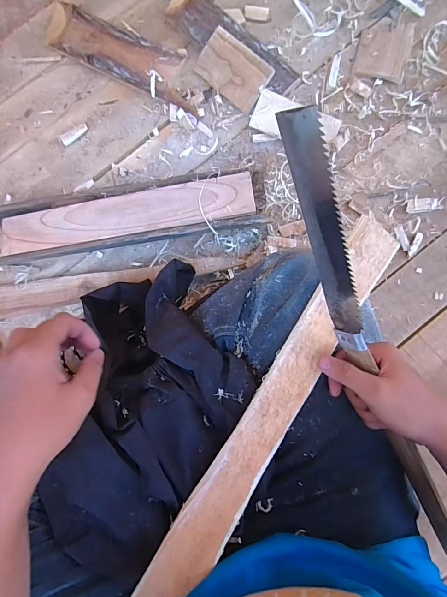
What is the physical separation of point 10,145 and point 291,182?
48.5 centimetres

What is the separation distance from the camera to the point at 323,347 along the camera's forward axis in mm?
335

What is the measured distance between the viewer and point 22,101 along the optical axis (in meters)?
0.594

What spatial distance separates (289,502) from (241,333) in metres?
0.179

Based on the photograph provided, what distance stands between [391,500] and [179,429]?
0.243 metres

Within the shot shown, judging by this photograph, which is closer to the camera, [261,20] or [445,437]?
[445,437]

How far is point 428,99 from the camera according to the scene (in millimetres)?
565

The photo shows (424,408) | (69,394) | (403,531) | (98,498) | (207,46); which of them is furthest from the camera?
(207,46)

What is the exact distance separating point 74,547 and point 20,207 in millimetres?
460

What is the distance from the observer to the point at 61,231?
51.3 cm

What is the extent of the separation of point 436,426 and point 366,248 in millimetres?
170

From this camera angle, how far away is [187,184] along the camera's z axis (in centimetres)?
50.2

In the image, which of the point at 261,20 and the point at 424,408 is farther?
the point at 261,20

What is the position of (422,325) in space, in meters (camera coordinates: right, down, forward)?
(0.312, 0.043, 0.532)

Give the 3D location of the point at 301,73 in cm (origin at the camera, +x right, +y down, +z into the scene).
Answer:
(13.3, -38.4, 58.0)

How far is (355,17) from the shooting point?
585mm

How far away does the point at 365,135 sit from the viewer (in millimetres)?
563

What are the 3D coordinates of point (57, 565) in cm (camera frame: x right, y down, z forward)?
(-15.6, 25.1, 32.0)

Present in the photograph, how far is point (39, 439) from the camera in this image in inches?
9.14

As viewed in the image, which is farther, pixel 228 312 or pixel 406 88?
pixel 406 88

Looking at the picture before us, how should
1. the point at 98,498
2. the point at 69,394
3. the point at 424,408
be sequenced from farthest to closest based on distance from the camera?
1. the point at 98,498
2. the point at 424,408
3. the point at 69,394

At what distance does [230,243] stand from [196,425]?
0.300 metres

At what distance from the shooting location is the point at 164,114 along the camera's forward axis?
57.8 cm
